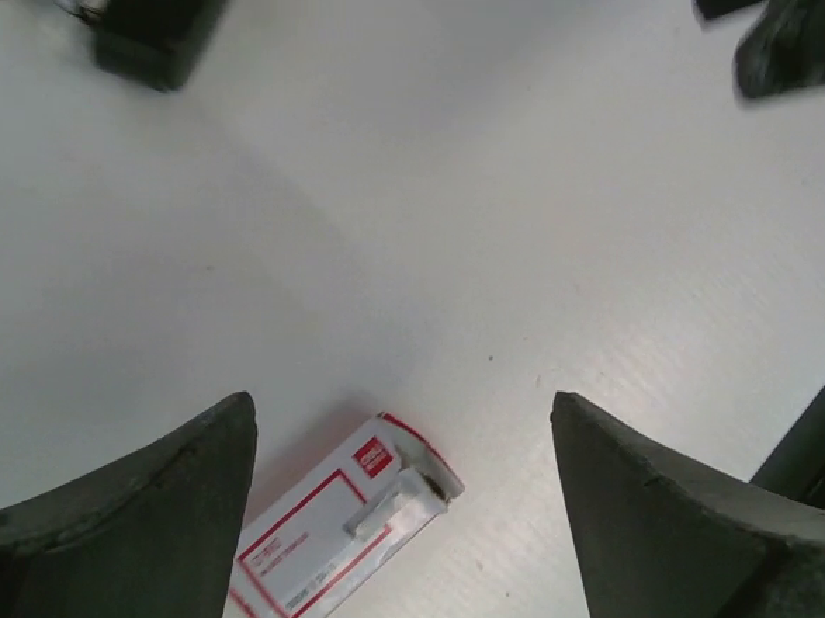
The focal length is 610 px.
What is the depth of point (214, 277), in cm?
20.4
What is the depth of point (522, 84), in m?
0.224
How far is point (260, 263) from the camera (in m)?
0.207
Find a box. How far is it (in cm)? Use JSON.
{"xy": [335, 528], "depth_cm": 19.0}
